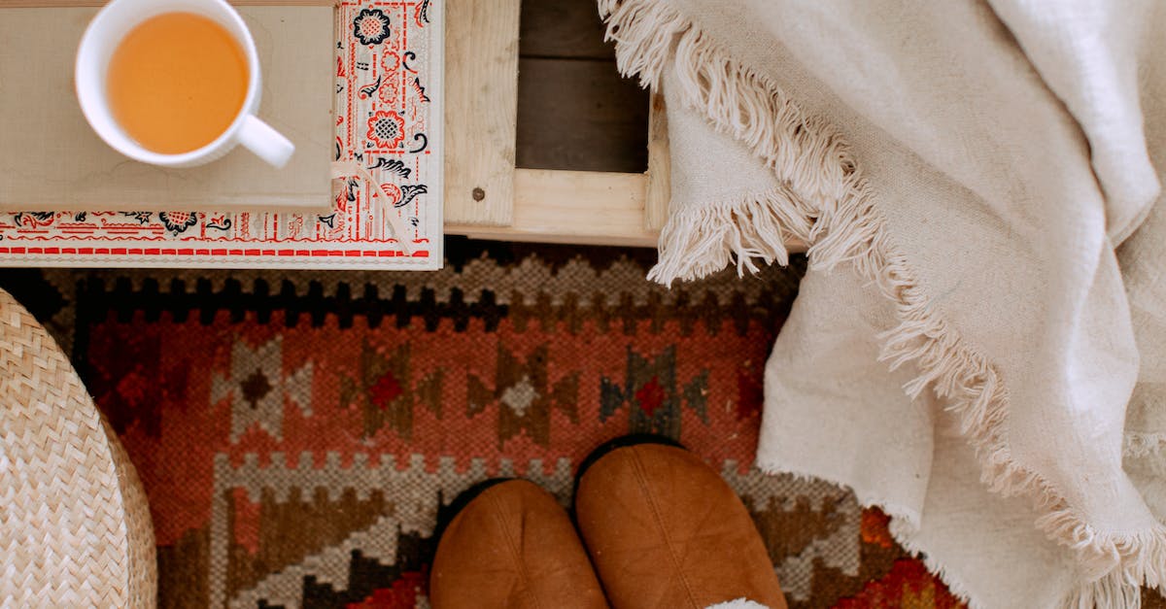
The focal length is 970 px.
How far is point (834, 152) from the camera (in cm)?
49.3
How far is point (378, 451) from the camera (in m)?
0.677
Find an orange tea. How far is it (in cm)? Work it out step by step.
Location: (176, 82)
Endpoints: (124, 129), (229, 34)
Size in pixels = √((229 - 124)² + (129 - 34)²) = 142 px
Physical size ≈ 6.5 cm
Distance from the camera = focal length × physical size / size in pixels = 970 × 6.5 / 142 = 44.4 cm
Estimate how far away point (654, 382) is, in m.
0.687
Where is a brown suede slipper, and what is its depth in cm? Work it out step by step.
Location: (513, 555)
Endpoints: (438, 547), (590, 563)
Size in pixels = √((590 - 438)² + (563 - 547)²) = 153 px
Physical size ≈ 10.3 cm
Distance from the camera = focal length × physical size / size in pixels = 970 × 10.3 / 153 = 65.3 cm
